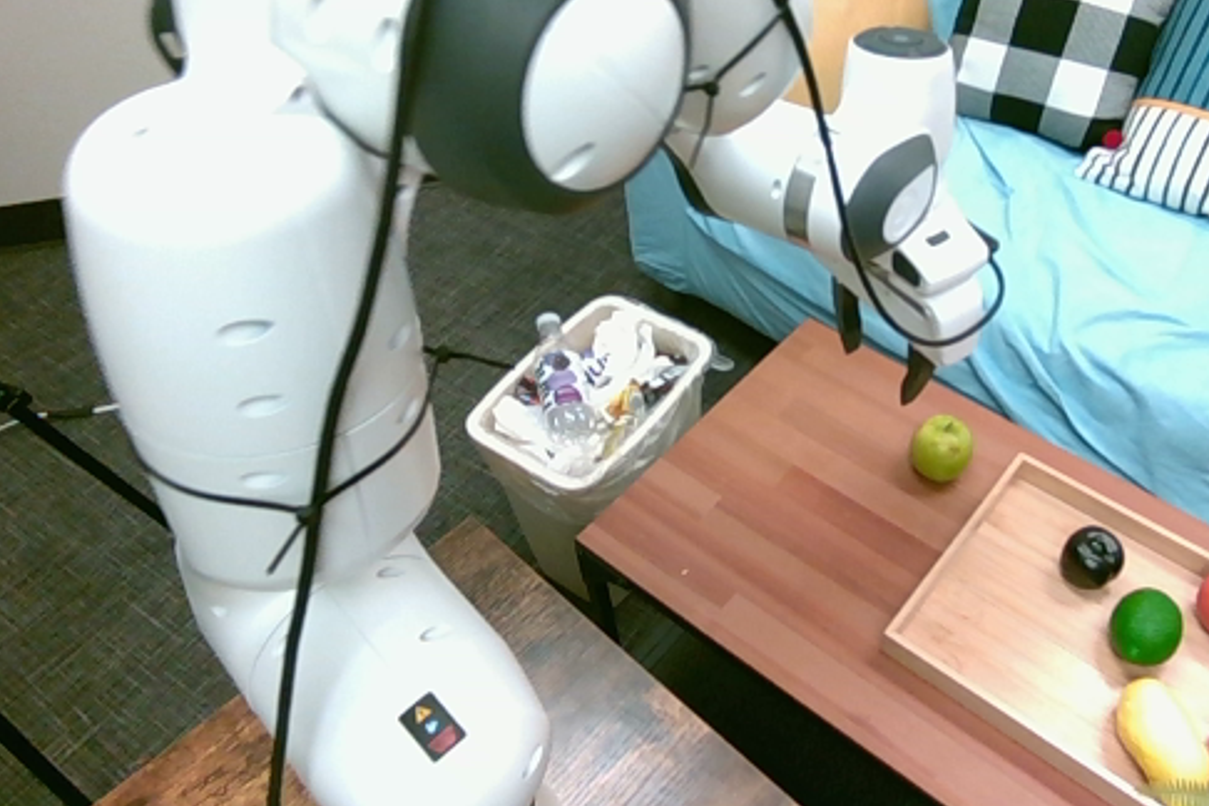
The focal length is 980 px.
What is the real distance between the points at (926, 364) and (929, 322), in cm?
7.7
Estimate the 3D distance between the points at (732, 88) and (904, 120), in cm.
24.3
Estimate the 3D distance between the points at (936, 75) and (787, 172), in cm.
12.8
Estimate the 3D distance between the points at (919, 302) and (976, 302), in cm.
4.8
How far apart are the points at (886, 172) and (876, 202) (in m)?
0.021
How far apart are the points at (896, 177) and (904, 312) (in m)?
0.191
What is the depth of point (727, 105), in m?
0.497
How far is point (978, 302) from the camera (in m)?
0.796
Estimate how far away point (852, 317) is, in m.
0.945
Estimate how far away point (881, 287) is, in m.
0.856
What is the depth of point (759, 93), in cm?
49.8
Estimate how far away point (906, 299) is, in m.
0.829
